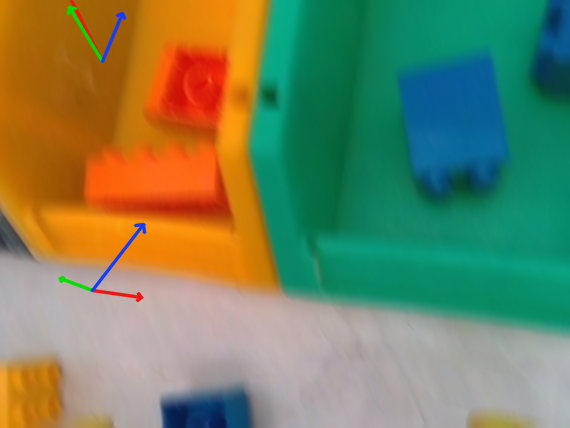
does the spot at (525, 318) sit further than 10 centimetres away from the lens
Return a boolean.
true
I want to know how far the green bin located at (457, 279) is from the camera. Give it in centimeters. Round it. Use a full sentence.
The z-distance from the camera to the green bin located at (457, 279) is 16 centimetres.
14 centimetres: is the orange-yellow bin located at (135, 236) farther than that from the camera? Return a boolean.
true
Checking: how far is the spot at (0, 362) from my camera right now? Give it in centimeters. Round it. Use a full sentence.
The range from the camera to the spot at (0, 362) is 27 centimetres.
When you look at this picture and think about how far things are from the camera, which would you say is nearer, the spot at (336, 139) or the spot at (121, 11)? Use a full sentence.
Checking the spot at (336, 139) against the spot at (121, 11), the one with less depth is the spot at (336, 139).
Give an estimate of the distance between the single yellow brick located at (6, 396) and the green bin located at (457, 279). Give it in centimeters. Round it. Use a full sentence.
In the real scene, the single yellow brick located at (6, 396) and the green bin located at (457, 279) are separated by 21 centimetres, point to point.
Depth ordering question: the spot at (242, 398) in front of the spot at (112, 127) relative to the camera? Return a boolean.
true
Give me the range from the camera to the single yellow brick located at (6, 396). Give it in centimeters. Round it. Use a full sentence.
From the viewpoint of this photo, the single yellow brick located at (6, 396) is 23 centimetres away.
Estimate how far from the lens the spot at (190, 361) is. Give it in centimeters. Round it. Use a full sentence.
The estimated depth of the spot at (190, 361) from the camera is 23 centimetres.
